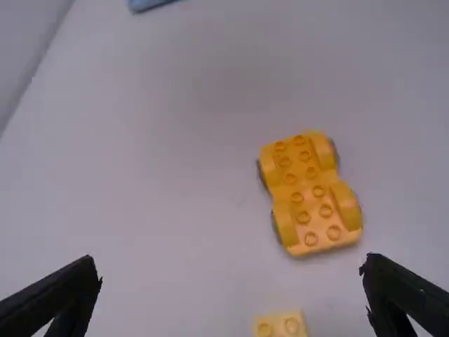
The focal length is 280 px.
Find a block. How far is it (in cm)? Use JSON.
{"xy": [280, 326], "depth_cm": 16.9}
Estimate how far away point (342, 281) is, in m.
0.19
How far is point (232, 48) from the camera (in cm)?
34.5
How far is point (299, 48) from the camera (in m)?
0.31
